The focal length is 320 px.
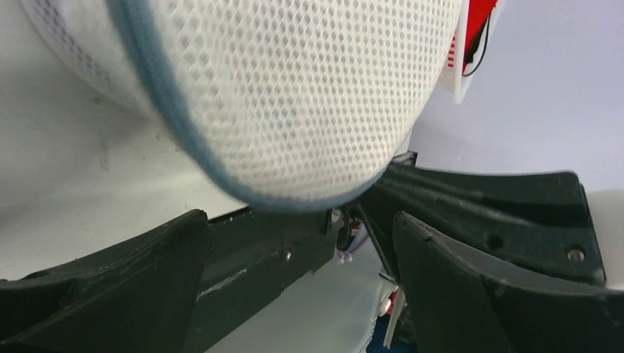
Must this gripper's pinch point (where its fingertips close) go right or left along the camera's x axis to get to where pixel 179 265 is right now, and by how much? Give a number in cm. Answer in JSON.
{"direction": "left", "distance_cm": 4.2}

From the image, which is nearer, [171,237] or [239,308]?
[171,237]

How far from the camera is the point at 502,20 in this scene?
625 millimetres

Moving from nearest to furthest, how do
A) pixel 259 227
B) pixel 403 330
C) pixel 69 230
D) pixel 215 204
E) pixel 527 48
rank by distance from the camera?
pixel 69 230 < pixel 215 204 < pixel 259 227 < pixel 527 48 < pixel 403 330

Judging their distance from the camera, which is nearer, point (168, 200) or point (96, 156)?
point (96, 156)

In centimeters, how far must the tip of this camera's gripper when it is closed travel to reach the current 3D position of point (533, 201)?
12.0

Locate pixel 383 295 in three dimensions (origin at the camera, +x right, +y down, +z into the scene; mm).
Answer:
(217, 339, 938)

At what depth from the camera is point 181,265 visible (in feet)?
0.38

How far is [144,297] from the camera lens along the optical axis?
9.2 centimetres

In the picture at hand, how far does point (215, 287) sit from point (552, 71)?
2.272ft

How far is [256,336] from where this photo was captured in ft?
1.25

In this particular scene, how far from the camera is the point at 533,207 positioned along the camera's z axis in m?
0.16

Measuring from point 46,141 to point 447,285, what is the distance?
189 mm

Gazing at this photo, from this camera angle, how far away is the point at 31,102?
147mm

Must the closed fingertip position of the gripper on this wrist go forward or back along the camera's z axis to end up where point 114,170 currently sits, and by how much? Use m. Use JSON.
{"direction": "forward", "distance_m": 0.039}

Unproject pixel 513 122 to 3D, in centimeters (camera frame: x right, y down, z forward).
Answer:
(41.3, -11.8, 64.2)

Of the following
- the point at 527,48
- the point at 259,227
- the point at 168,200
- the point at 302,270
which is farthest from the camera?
the point at 527,48

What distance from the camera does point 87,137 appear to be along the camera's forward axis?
6.74 inches

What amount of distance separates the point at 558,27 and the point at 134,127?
2.387 feet

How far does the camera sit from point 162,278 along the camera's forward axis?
10.3 cm

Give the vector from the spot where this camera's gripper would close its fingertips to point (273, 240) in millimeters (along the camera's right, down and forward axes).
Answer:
(-35, 49, 201)

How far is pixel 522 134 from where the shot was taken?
0.64 meters

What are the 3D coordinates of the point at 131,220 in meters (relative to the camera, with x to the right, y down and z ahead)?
(-0.117, 0.026, 0.206)

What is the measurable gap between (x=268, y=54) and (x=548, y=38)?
2.334 ft

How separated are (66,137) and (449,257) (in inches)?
7.34

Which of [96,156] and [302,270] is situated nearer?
[96,156]

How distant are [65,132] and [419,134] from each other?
2.338ft
